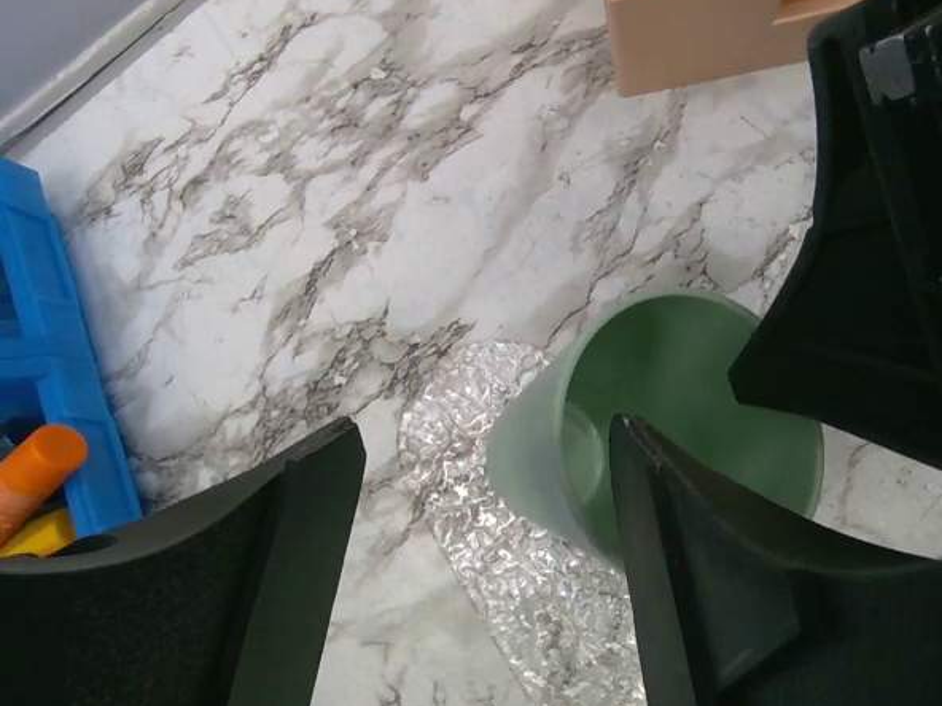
Would the green cup near [656, 358] have to shift left in the image to move horizontally toward the orange tube near [40, 463]? -> Yes.
In a re-render with exponential distance fog, which would show stronger contrast, the green cup near [656, 358] or the orange tube near [40, 463]? -> The green cup.
If only the gripper can be moved, which way, right or left, should it go in the camera image to line up with the orange tube near [40, 463]? -> Left.
If the robot kept only the left half of the image, would the green cup near [656, 358] still be visible? -> No.
